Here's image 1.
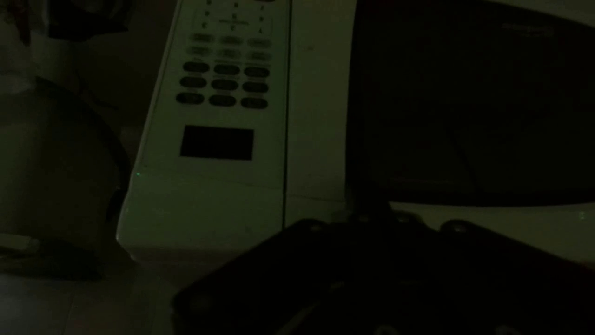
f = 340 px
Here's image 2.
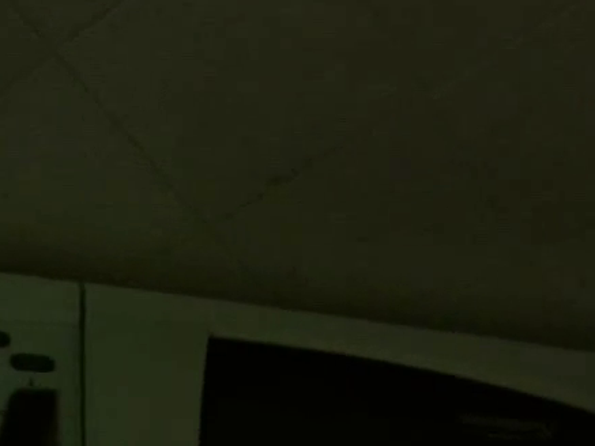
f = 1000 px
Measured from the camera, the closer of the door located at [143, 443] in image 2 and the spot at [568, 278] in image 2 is the door located at [143, 443] in image 2.
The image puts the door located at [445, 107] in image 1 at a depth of 22 centimetres.
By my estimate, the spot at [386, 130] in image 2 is 45 centimetres from the camera.
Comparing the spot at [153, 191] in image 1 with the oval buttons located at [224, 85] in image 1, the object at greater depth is the oval buttons located at [224, 85] in image 1.
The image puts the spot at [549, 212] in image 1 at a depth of 19 centimetres.
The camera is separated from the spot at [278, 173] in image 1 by 18 centimetres.
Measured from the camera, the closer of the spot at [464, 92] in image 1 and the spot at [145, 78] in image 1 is the spot at [464, 92] in image 1.
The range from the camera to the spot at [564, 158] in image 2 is 47 centimetres.
